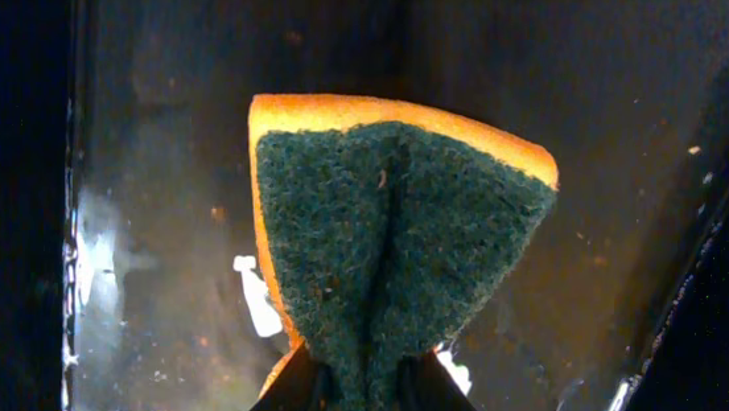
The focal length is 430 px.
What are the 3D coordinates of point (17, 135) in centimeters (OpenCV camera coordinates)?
(-8.3, -1.7, 10.1)

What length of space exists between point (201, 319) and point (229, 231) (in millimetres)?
31

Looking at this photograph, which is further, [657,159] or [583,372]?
[583,372]

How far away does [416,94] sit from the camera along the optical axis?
4.27 inches

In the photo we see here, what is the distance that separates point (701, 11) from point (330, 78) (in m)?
0.089

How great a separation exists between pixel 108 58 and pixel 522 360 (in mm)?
144

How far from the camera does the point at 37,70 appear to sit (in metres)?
0.101

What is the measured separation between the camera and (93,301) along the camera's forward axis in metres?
0.132

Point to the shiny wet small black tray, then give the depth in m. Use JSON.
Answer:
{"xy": [598, 114], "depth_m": 0.107}

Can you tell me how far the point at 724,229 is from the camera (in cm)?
11.2

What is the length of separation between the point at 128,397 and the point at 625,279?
16.0cm

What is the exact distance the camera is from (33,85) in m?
0.101

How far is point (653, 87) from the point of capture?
0.104 metres

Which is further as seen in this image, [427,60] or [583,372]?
[583,372]

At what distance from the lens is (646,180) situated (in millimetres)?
111

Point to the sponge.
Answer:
(394,221)

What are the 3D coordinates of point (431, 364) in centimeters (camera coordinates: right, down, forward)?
(1.1, 2.7, 7.3)

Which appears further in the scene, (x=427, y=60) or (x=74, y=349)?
(x=74, y=349)

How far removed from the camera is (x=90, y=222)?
124 mm
